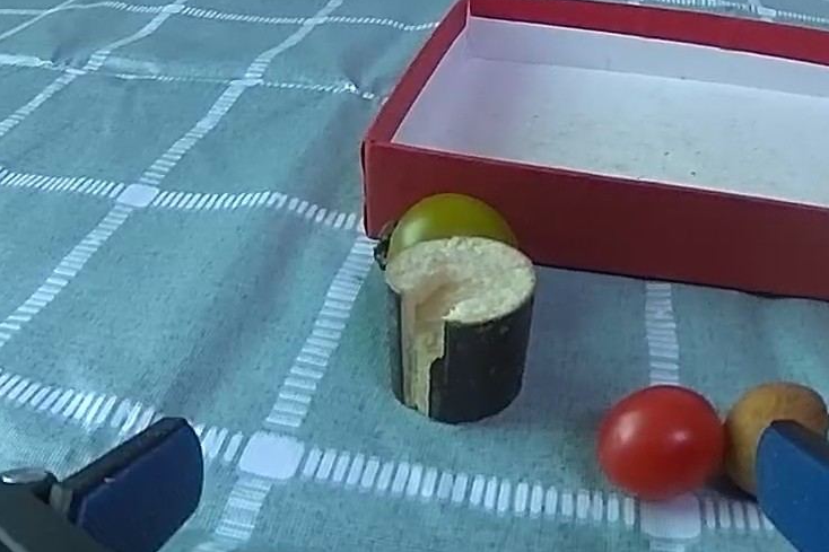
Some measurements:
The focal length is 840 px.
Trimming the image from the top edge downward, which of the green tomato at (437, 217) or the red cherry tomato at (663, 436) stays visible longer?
the red cherry tomato
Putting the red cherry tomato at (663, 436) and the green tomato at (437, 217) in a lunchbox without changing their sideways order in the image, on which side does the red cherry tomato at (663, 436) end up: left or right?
right
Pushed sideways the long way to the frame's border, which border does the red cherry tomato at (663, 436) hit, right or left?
left
